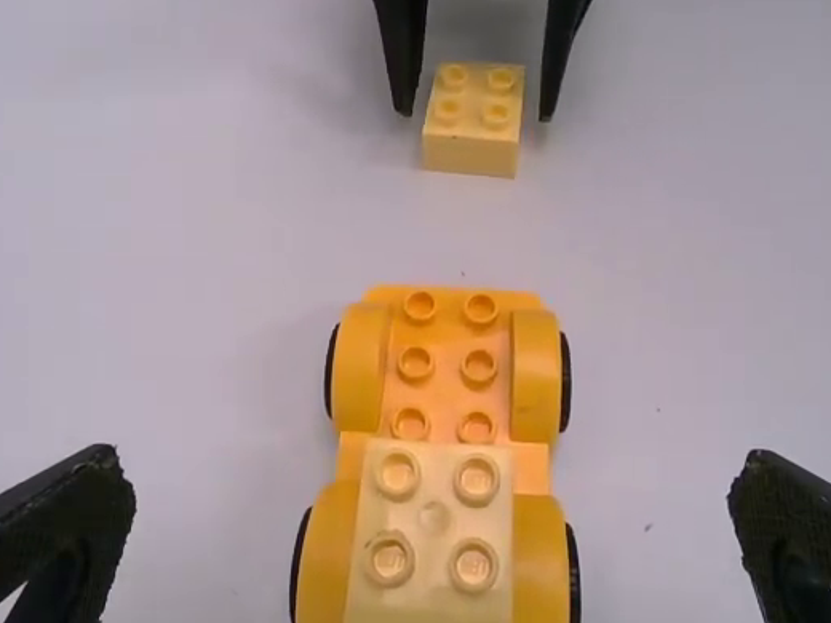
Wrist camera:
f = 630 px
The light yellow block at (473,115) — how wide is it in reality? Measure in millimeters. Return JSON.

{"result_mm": 31}

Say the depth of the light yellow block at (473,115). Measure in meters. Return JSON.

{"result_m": 0.210}

